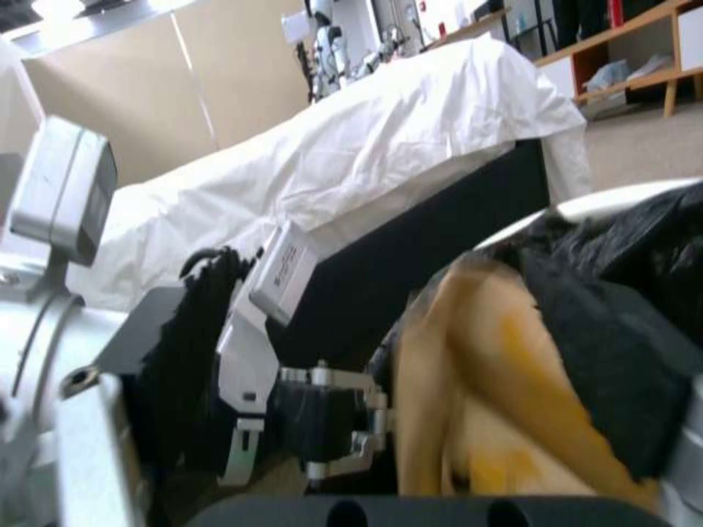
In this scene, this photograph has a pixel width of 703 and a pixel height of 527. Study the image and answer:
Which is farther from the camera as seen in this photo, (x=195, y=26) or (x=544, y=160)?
(x=195, y=26)

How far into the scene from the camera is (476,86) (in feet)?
2.596

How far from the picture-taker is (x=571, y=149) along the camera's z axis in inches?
34.21

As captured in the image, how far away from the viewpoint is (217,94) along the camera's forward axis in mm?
3159

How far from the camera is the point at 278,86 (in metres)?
3.314

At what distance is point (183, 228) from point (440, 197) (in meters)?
0.521

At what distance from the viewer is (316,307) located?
0.710 meters

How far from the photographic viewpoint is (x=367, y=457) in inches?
7.82

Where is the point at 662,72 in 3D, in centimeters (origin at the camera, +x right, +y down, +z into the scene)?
(148.1, -69.1, 170.2)

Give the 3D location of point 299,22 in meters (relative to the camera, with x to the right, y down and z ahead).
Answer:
(-0.502, -1.751, 3.429)

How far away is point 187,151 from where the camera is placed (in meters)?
3.089

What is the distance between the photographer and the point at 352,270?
723 mm

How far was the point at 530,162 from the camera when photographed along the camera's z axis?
860 mm

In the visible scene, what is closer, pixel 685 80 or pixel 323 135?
pixel 323 135

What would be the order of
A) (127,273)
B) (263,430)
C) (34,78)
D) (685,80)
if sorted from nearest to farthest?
(263,430), (127,273), (685,80), (34,78)

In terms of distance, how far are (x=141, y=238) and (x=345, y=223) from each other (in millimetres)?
350

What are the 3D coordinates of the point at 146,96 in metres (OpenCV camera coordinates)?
(-1.730, -1.063, 2.999)

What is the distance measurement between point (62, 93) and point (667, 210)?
3.755 m

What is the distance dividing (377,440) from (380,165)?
21.69 inches

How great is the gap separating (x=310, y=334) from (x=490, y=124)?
0.521 metres

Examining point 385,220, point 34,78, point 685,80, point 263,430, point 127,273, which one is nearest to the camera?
point 263,430

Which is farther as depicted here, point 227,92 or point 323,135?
point 227,92

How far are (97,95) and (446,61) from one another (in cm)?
317.3
